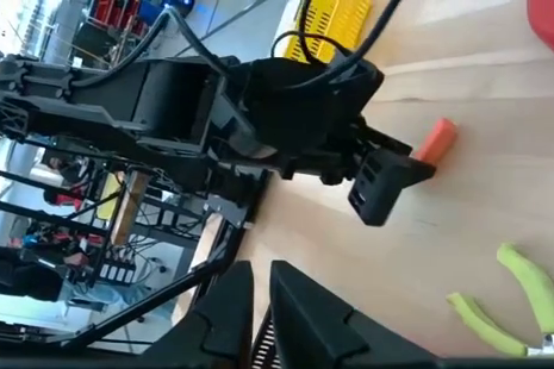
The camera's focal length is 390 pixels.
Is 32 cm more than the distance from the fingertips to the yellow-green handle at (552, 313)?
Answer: yep
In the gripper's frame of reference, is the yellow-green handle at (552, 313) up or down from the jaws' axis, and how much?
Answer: down by 9.0 cm
